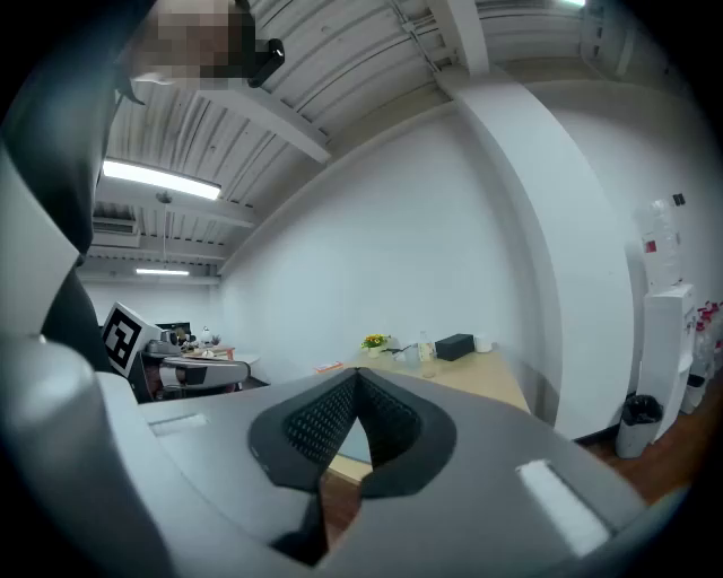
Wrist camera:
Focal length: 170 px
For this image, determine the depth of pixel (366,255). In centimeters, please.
Estimated at 141 cm.
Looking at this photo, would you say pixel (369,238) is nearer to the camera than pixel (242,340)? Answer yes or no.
Yes
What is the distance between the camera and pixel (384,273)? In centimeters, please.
Close to 132 cm.
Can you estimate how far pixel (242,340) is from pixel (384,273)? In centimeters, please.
306 cm or so.
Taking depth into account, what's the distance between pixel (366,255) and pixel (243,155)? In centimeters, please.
About 180 cm apart.
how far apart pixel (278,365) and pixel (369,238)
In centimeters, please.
The distance is about 208 cm.
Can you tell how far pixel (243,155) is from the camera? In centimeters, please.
Pixel (243,155) sits about 138 cm away.
